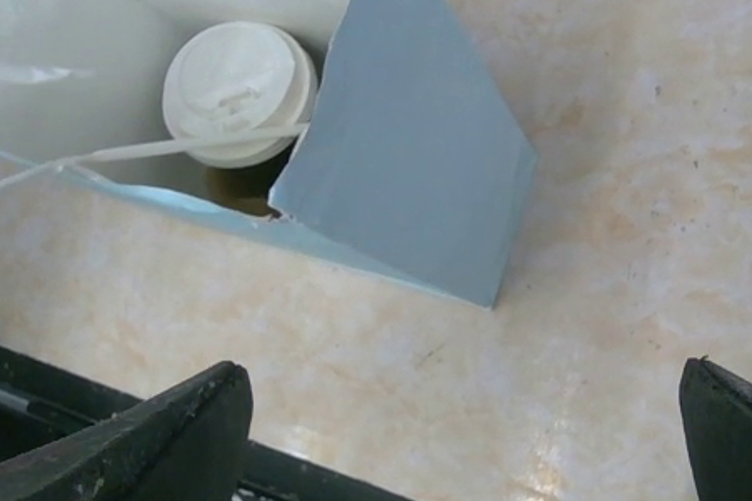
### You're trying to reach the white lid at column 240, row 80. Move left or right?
left

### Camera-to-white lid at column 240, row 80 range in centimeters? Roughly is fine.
41 cm

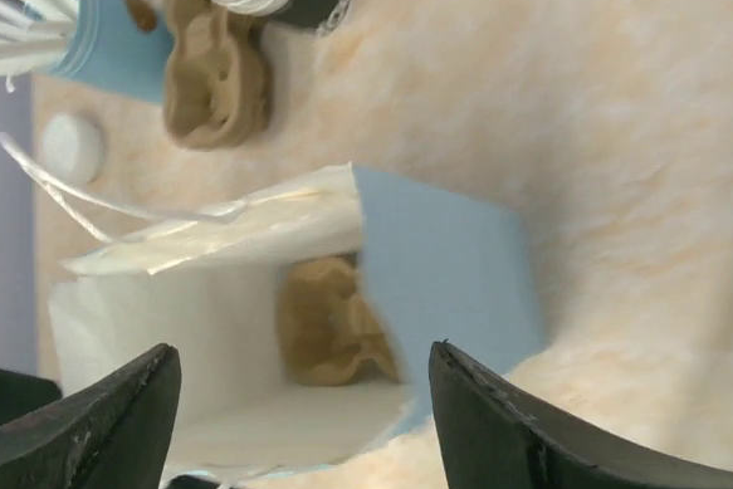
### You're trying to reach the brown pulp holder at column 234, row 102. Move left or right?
left

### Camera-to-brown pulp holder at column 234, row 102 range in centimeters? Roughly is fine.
51 cm

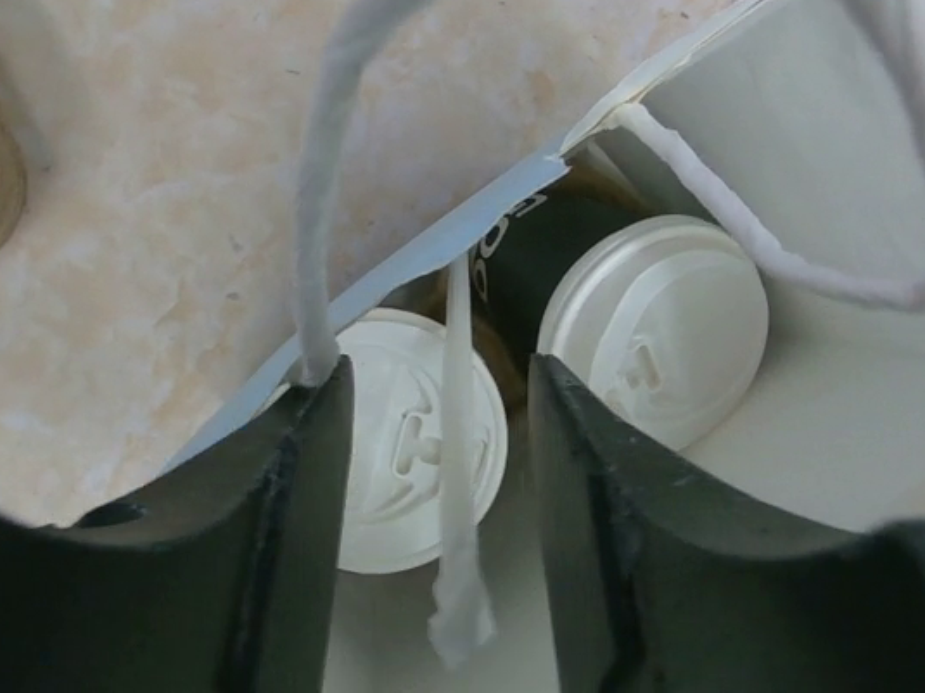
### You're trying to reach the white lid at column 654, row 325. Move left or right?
right

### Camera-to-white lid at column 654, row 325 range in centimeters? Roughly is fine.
25 cm

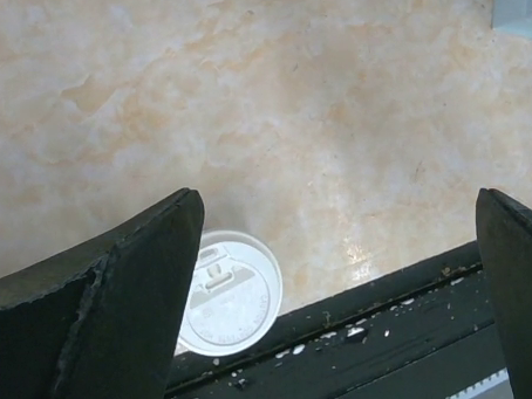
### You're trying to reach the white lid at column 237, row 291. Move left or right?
left

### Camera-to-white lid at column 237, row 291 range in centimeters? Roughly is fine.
36 cm

